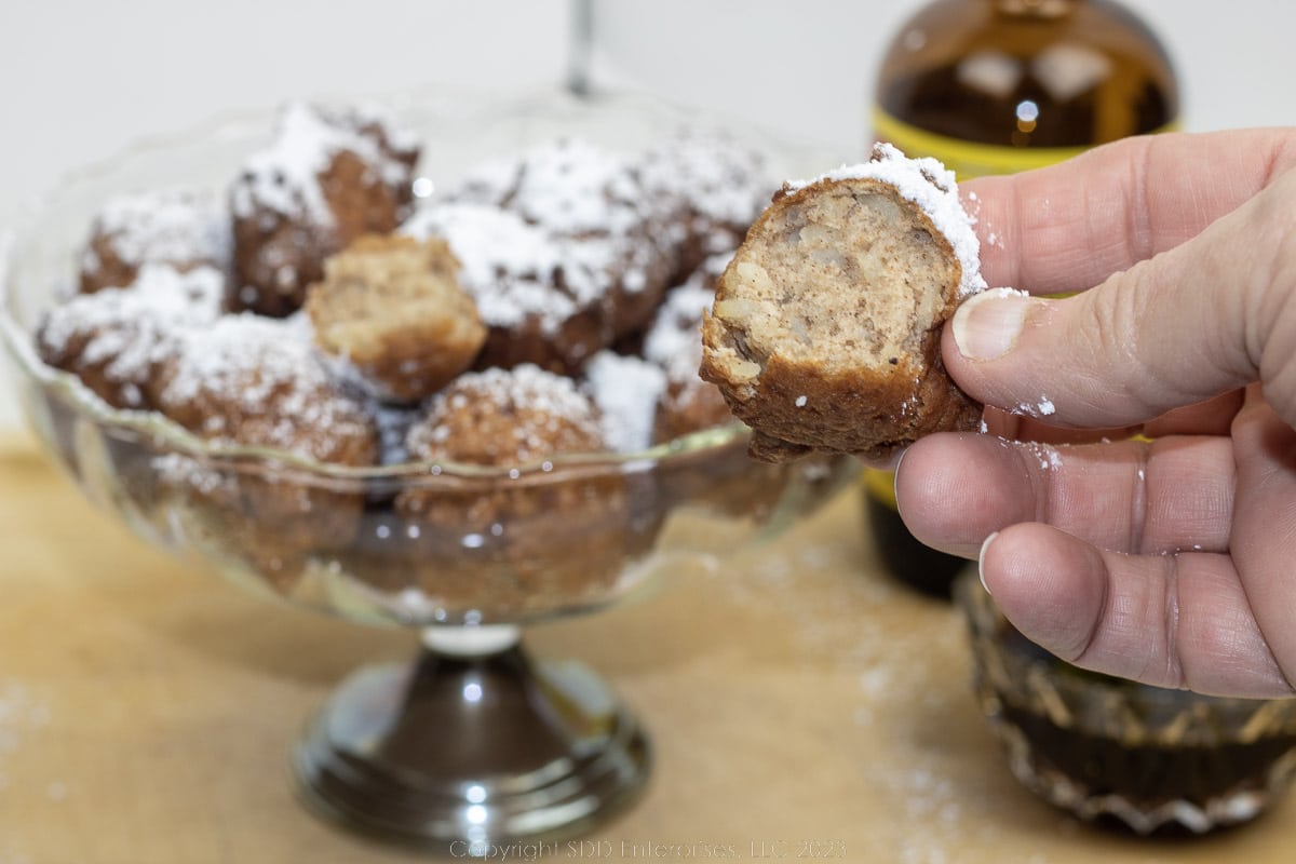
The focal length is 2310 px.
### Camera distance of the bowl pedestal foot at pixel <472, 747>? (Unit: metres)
Around 0.611 m.

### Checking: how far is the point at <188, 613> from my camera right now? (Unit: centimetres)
68.6 cm, roughly.

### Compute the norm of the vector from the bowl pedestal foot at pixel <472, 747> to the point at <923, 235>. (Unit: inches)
Close to 8.9 in.

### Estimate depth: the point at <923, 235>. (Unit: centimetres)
Close to 44.8 cm.

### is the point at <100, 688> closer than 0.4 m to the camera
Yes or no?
no

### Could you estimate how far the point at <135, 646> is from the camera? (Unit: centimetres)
It's 66.7 cm away.

